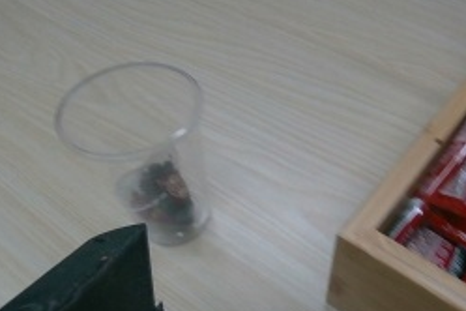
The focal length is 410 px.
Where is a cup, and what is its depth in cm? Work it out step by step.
Pixel: (128, 113)
Endpoints: (96, 74), (207, 198)
Span in the image = sqrt((207 - 96)^2 + (198 - 74)^2) = 166 px
Real span: about 8.9 cm
Depth = focal length * real span / span in the image = 410 * 8.9 / 166 = 22.0 cm
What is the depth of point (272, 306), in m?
0.238
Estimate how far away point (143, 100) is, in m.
0.232
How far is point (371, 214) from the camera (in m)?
0.185
